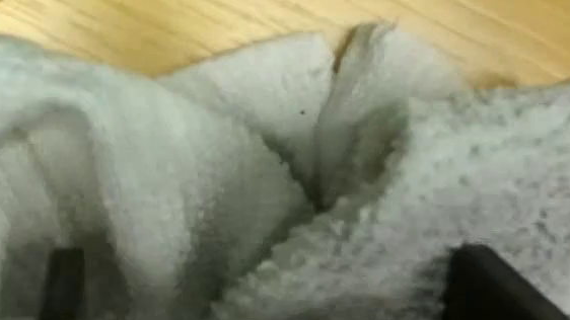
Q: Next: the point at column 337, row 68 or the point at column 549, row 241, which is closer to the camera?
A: Of the point at column 337, row 68 and the point at column 549, row 241, the camera is closer to the point at column 549, row 241.
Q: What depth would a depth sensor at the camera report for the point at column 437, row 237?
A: The range from the camera to the point at column 437, row 237 is 16 cm.
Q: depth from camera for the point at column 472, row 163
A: Measured from the camera, the point at column 472, row 163 is 16 cm away.
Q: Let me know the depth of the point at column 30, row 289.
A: The point at column 30, row 289 has a depth from the camera of 16 cm.
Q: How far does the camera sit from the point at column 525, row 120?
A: The point at column 525, row 120 is at a depth of 16 cm.
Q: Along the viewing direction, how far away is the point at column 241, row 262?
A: Along the camera's viewing axis, the point at column 241, row 262 is 17 cm out.
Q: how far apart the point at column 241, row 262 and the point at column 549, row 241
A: A straight line from the point at column 241, row 262 to the point at column 549, row 241 would be 7 cm long.
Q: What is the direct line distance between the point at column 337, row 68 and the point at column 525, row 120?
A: Taking depth into account, the point at column 337, row 68 and the point at column 525, row 120 are 5 cm apart.
